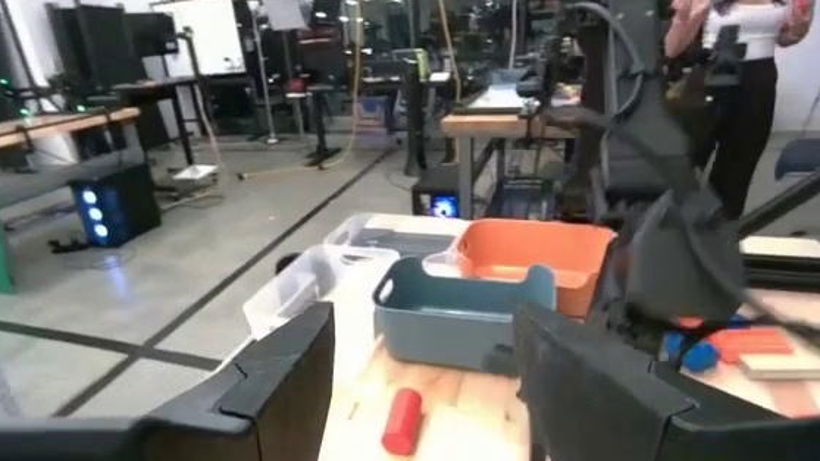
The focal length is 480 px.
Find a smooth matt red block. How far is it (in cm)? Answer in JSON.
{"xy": [406, 416], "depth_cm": 45.2}
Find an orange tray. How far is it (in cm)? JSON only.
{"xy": [503, 245], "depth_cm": 74.7}
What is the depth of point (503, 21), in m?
3.982
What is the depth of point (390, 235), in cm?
89.3
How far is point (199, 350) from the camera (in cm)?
212.8
